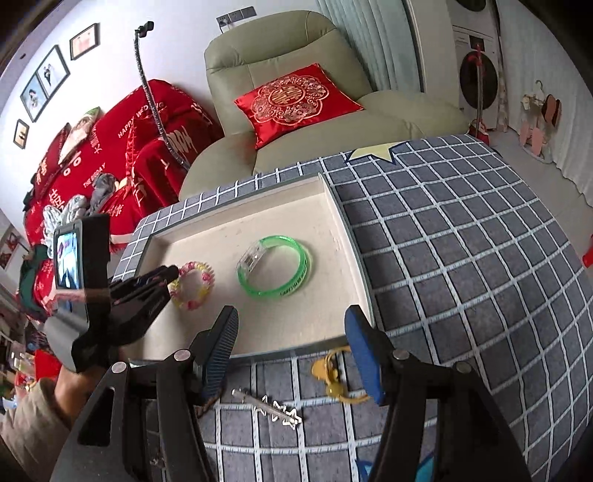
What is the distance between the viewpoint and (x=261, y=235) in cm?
28.6

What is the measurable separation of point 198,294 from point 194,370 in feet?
0.642

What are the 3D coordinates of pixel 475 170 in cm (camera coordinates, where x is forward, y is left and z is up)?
(24.7, -28.5, 12.8)

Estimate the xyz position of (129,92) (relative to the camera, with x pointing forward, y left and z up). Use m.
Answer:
(1.011, 1.156, 1.153)

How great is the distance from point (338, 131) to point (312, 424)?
2.254ft

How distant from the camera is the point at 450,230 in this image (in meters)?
0.208

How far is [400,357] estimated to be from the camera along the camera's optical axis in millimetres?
73

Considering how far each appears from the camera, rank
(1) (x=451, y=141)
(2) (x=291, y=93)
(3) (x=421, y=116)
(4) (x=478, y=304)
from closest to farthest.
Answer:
(4) (x=478, y=304), (1) (x=451, y=141), (3) (x=421, y=116), (2) (x=291, y=93)

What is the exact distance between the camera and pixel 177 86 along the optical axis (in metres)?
1.102

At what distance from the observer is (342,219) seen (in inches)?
8.75

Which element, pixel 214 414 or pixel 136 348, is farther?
pixel 136 348

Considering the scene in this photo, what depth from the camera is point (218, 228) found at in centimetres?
32.5

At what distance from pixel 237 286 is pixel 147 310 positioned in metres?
0.107

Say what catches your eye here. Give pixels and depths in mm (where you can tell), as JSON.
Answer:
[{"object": "grey checked tablecloth", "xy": [463, 260], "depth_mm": 183}, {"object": "green armchair", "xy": [282, 48]}, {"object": "yellow hair clip", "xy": [330, 375], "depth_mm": 159}, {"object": "translucent green plastic bangle", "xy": [276, 271]}]

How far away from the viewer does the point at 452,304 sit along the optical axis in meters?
0.164

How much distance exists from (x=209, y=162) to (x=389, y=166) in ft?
1.865

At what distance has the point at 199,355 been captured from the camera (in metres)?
0.077

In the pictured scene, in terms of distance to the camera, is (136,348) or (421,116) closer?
(136,348)
